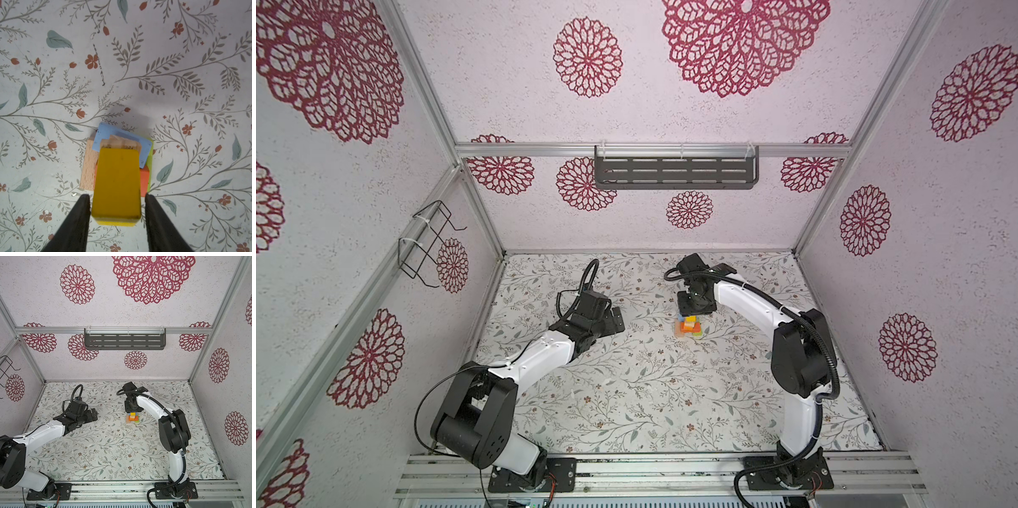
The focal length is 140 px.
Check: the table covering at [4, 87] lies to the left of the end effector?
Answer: yep
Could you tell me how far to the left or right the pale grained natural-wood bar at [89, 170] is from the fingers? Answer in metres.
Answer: left: 0.03 meters
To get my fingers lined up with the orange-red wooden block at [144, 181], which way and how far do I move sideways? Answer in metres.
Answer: right: 0.03 meters
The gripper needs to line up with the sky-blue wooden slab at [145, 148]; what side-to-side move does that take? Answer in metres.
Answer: right: 0.03 meters
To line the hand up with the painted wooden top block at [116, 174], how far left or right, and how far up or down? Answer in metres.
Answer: right: 0.00 meters, then up: 0.02 meters
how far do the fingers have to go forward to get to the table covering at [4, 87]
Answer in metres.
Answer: 0.11 meters
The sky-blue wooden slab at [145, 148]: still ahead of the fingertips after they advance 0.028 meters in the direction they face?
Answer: yep
